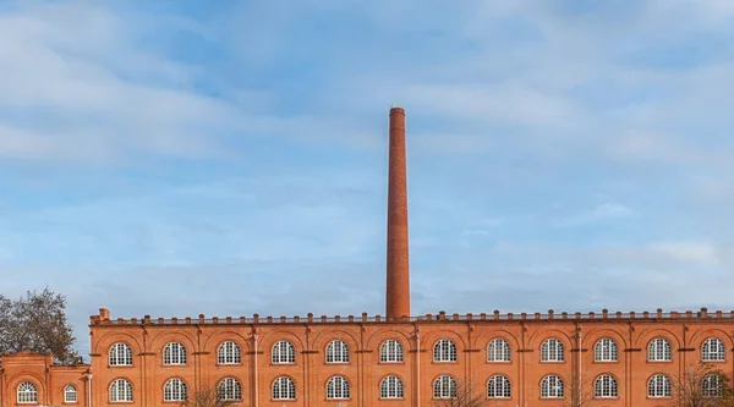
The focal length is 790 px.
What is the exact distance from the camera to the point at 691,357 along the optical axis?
63.8m

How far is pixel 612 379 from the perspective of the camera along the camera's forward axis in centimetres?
6431

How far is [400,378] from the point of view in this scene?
6538cm

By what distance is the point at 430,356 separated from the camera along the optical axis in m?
65.4

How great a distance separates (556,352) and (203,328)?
29567mm

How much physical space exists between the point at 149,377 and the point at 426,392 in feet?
76.1

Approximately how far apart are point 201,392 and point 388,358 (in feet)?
50.8

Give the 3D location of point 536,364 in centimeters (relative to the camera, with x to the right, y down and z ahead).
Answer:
(1399, 1333, 6494)

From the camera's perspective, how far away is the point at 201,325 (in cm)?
6650

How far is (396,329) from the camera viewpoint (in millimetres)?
66000

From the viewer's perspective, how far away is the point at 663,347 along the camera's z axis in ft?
211

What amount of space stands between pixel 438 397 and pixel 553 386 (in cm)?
949

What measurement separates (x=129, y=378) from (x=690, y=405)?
148 ft

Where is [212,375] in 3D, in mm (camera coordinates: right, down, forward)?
(-13001, 14491, 66062)

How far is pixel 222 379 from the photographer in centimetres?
6600

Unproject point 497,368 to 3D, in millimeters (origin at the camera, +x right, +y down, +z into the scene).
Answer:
(10780, 13664, 65062)

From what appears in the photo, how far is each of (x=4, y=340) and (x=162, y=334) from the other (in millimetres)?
23134

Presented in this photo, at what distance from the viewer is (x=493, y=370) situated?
65.1m
